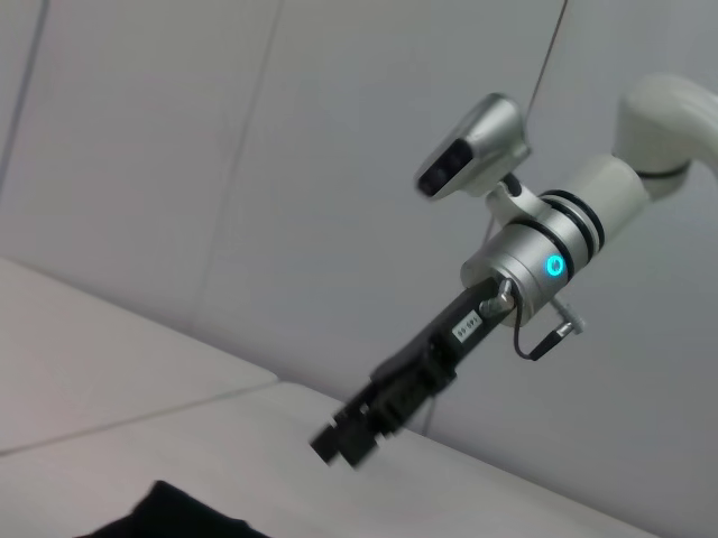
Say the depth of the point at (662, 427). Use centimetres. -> ~79.3 cm
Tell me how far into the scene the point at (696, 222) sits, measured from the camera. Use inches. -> ~31.2 in
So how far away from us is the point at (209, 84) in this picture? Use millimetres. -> ~978 mm
